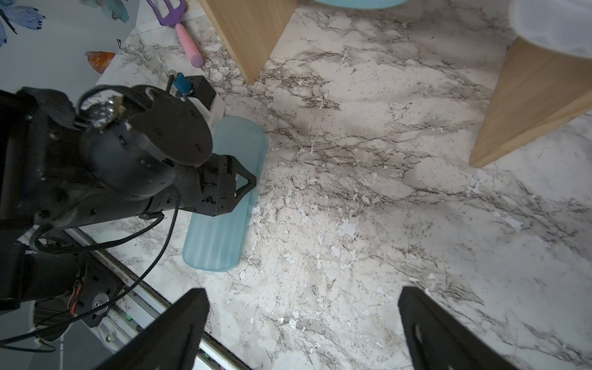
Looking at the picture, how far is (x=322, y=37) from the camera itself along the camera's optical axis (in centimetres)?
38.9

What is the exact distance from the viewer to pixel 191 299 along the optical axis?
0.09 metres

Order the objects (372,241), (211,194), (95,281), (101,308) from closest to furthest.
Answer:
(211,194)
(372,241)
(101,308)
(95,281)

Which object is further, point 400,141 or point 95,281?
point 95,281

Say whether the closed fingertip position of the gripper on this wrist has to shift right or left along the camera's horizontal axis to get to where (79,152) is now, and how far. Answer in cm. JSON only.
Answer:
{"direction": "left", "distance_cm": 14.3}

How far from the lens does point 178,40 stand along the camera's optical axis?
1.513 ft

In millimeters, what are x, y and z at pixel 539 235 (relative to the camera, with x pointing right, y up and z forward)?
(298, -59, 254)

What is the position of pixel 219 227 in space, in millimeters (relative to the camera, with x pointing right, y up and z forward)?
(-120, -62, 318)

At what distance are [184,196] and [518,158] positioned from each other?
42.0 cm

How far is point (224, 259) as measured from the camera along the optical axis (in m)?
0.31

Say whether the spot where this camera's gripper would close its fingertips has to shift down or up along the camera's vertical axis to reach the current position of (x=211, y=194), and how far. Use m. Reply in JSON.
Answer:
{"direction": "up", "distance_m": 0.039}

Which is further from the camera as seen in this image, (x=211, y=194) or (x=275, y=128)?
(x=275, y=128)

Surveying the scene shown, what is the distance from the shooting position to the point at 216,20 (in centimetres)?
27.6

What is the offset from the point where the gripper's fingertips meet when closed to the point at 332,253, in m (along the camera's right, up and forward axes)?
(0.050, -0.041, 0.199)

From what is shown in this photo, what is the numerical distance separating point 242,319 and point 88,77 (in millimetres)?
657

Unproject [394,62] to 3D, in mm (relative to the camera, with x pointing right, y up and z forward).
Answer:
(164, 190, 349)

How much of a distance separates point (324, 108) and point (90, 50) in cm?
60.1

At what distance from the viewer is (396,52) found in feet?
1.16

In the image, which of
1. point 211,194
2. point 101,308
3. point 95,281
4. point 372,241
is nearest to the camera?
point 211,194

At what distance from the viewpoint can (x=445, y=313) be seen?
0.254 ft

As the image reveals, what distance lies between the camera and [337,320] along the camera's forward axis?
27.3 cm

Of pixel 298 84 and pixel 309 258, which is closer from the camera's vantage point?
pixel 309 258

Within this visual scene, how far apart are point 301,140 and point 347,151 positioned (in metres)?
0.08

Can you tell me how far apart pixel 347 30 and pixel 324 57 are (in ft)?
0.22

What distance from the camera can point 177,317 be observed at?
0.08m

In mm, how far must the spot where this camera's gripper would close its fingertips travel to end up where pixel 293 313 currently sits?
222

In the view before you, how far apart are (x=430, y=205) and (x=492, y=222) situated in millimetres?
73
